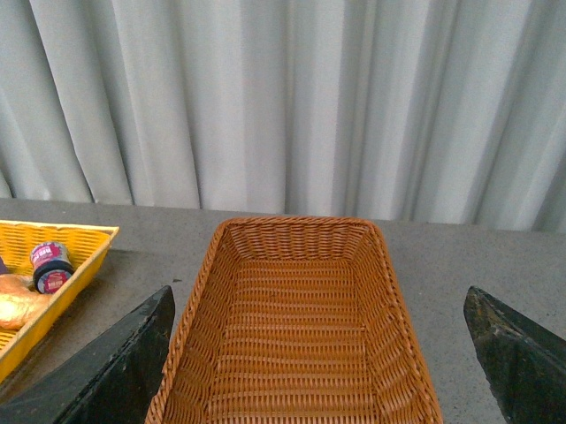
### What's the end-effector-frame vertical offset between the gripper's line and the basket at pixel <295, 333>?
10.7 inches down

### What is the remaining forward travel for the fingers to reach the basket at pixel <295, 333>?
8.9 inches

